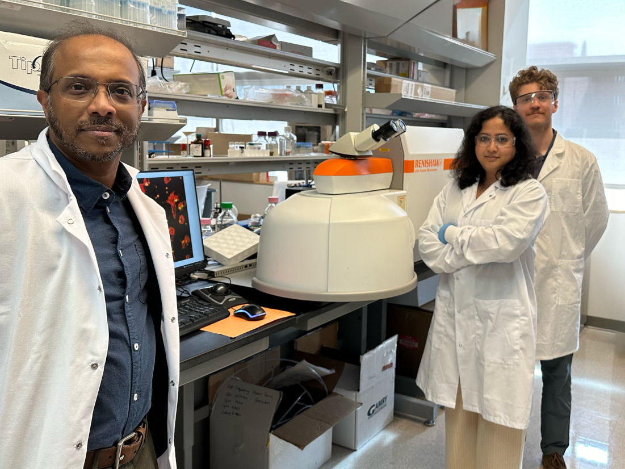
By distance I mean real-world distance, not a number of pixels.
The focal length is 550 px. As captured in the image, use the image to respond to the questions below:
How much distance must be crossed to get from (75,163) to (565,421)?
2.21m

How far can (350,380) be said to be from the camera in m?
2.55

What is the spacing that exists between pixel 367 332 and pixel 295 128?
141 cm

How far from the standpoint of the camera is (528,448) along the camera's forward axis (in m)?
2.53

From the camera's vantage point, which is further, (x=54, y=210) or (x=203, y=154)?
(x=203, y=154)

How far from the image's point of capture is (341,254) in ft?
5.50

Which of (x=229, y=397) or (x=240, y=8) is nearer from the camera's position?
(x=229, y=397)

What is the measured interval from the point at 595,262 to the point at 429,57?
1.95 m

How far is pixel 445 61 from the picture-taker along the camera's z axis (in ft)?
14.0

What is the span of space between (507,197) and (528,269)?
0.90 feet

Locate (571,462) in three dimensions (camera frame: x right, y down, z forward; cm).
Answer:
(113, 99, 239)

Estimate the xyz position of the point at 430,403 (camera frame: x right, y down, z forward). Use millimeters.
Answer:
(587, 842, 2732)

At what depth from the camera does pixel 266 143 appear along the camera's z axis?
3.03 meters

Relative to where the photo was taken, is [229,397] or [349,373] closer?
[229,397]

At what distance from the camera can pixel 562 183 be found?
2.26 metres

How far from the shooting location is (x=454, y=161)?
216 centimetres

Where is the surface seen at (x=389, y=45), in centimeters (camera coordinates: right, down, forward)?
(51, -126, 367)

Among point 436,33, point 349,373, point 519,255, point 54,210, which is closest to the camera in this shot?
point 54,210

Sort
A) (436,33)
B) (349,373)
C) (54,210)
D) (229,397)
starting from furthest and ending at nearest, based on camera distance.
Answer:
1. (436,33)
2. (349,373)
3. (229,397)
4. (54,210)

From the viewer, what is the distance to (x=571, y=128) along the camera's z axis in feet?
14.5

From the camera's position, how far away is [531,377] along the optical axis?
190 centimetres

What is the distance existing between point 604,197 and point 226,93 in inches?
70.2

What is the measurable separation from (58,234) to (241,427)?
55.2 inches
